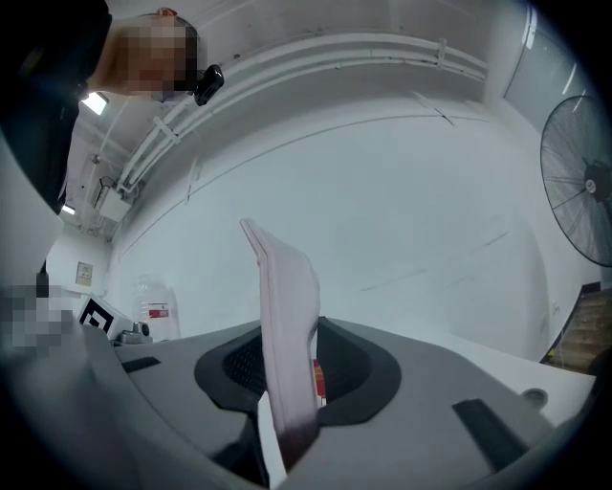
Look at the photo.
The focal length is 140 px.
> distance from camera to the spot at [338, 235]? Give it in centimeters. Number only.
65.8
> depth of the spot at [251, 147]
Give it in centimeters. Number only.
106.4
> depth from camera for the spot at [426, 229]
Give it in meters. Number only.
0.545
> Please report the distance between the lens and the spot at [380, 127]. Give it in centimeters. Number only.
78.0
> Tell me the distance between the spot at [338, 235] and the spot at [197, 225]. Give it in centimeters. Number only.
100.3
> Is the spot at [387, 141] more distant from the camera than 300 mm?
yes
